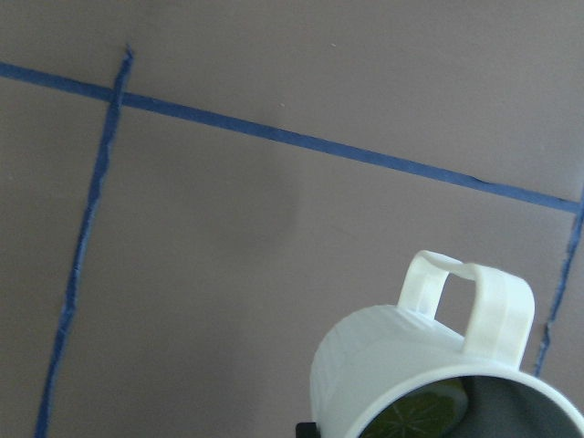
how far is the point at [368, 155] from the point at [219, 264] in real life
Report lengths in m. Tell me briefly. The point at [219, 264] and the point at [368, 155] sit about 0.143 m from each other.
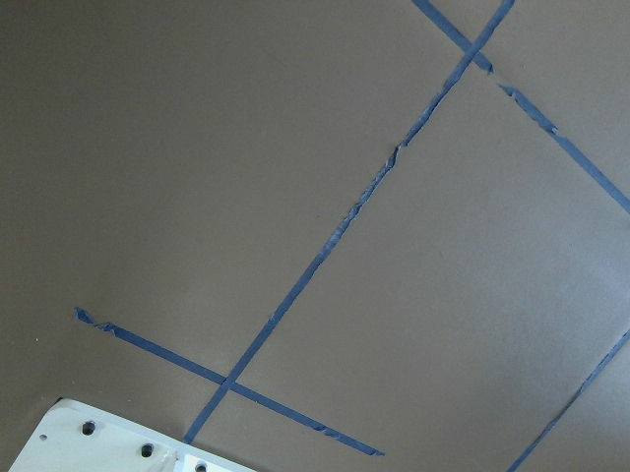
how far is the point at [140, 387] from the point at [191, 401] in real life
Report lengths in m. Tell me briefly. The point at [191, 401] and the point at [140, 387] sit about 0.051 m from each other.
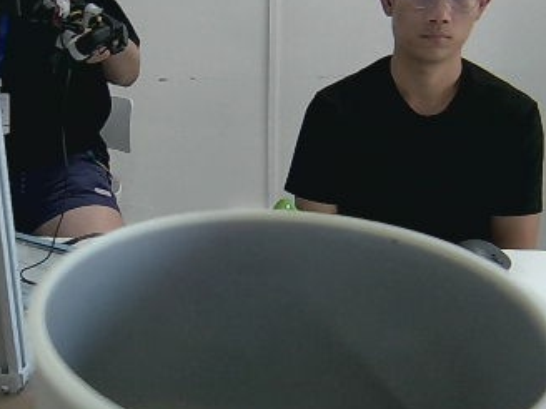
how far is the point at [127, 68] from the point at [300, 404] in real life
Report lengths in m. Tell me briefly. The point at [300, 404] and the point at [127, 68] sit about 1.665 m from each other.
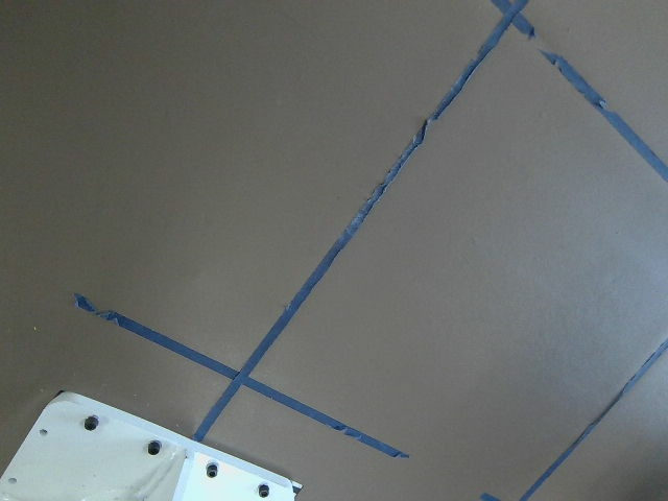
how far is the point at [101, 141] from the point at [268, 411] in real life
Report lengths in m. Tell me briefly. The point at [268, 411] and the point at [101, 141] sit about 0.284 m from each other.
